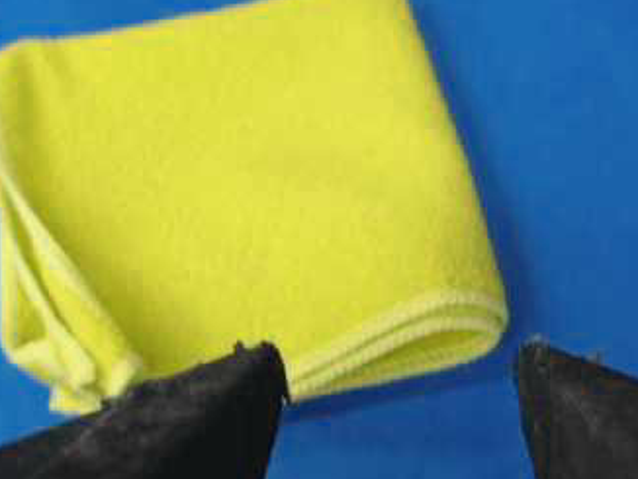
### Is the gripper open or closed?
The gripper is open, with its two fingers apart.

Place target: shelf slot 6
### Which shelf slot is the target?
Slot 6

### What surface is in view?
A plain blue surface

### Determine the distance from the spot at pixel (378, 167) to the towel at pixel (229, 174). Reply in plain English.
Going straight from the spot at pixel (378, 167) to the towel at pixel (229, 174) covers 4.4 cm.

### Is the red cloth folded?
The cloth is folded, but it is yellow, not red.

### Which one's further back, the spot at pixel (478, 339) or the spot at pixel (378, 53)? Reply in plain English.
Of the spot at pixel (478, 339) and the spot at pixel (378, 53), the one farther from the camera is the spot at pixel (378, 53).

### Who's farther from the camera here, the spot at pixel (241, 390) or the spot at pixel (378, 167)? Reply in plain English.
As for the spot at pixel (241, 390) and the spot at pixel (378, 167), the farther away is the spot at pixel (378, 167).

